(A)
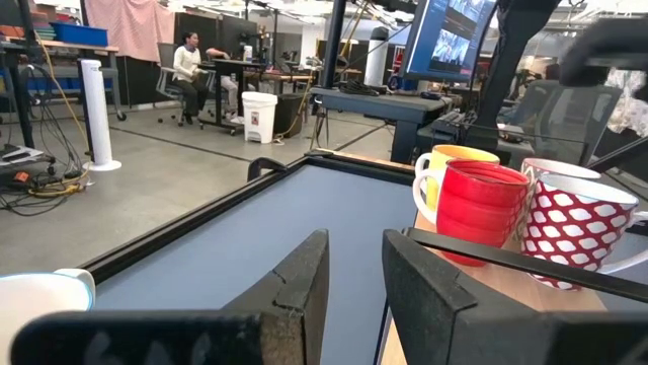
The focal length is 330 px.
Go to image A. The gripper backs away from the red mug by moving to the left.
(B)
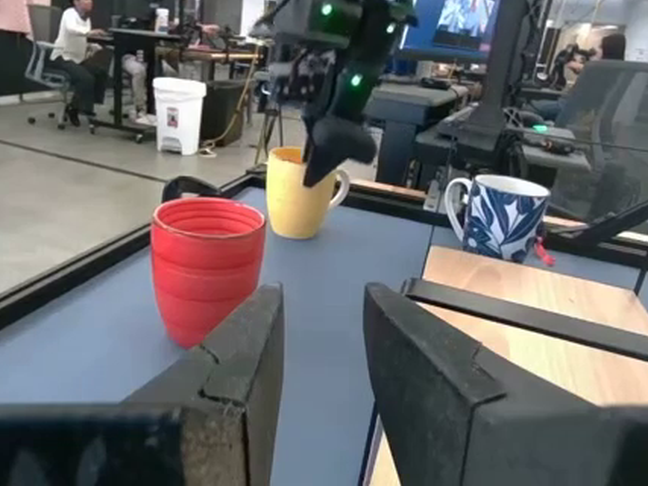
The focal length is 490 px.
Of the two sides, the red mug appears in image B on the left.
